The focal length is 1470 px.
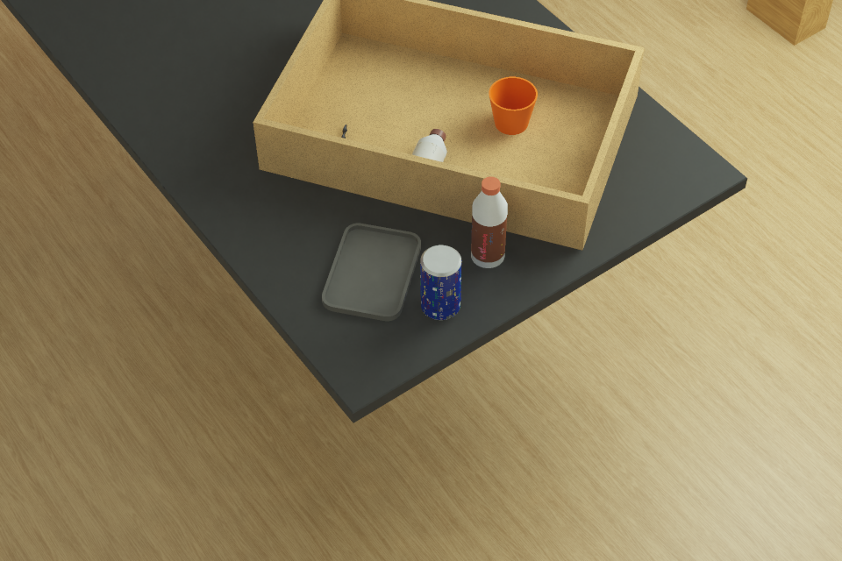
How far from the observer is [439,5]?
107.93 inches

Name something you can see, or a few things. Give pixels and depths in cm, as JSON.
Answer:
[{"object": "tray", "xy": [372, 272], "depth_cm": 249.1}, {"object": "cup", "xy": [512, 103], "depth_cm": 271.5}]

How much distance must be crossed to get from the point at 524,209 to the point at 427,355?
0.312 meters

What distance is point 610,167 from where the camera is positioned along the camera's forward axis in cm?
261.4

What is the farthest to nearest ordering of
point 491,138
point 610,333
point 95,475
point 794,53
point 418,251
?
point 794,53 → point 610,333 → point 95,475 → point 491,138 → point 418,251

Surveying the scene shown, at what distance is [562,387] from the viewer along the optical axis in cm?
308.0

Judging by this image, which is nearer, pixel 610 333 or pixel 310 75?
pixel 310 75

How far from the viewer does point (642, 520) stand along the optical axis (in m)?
2.881

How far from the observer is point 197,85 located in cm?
278.4

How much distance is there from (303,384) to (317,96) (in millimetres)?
655

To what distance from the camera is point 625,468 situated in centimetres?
295.5

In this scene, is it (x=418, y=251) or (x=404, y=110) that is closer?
(x=418, y=251)

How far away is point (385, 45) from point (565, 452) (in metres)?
0.892

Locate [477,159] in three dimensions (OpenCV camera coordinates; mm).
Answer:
(102, -219, 2655)

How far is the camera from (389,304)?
2447 mm

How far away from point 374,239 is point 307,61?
1.303 feet

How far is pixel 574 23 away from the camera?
379.5 cm

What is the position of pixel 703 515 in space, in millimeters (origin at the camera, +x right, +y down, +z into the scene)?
(555, 462, 2886)
